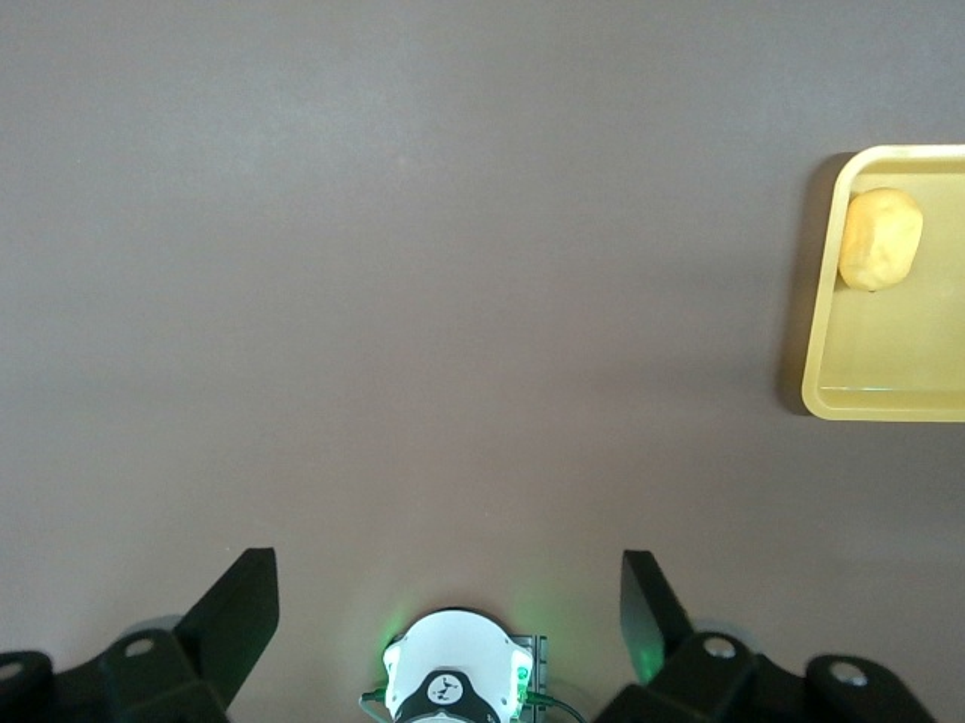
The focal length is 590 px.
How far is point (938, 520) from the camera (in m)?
0.629
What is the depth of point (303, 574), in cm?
71.8
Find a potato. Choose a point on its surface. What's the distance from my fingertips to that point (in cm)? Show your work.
Where the fingertips would meet: at (450, 588), depth ≈ 16.4 cm
Potato: at (878, 240), depth ≈ 51.9 cm
Forward = object depth - fingertip depth = 51.9 - 16.4 = 35.5 cm
Right of the fingertips ≈ 36.1 cm
Down from the fingertips ≈ -17.7 cm
Distance = sqrt(forward^2 + right^2 + down^2) = sqrt(35.5^2 + 36.1^2 + (-17.7)^2) = 53.6 cm
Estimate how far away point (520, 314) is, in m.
0.602
